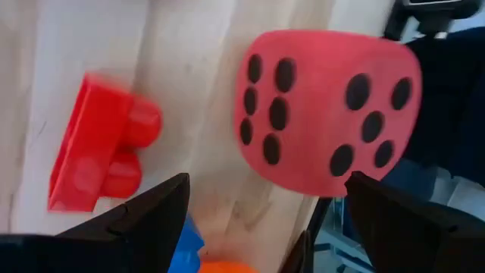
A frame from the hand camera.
Question: Does the pink-red die lie left or right of the jaws?
Answer: Right

Question: Does the red brick lie left or right of the jaws?
Answer: Left

Question: vertical distance from gripper axis to the pink-red die (tool frame)?
Answer: Up by 3 centimetres

